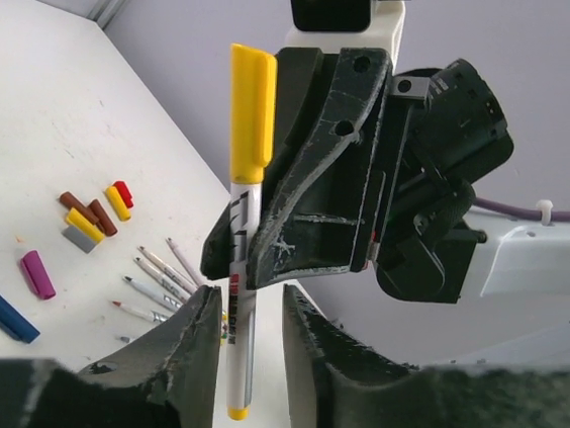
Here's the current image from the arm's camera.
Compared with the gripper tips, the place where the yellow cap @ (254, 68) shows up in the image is higher.
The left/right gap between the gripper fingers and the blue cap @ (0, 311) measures 17.8 cm left.
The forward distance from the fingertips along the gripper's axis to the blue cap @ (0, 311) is 5.8 cm.
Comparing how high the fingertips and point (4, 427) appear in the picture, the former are higher.
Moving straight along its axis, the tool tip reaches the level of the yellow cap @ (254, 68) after 3.0 cm.
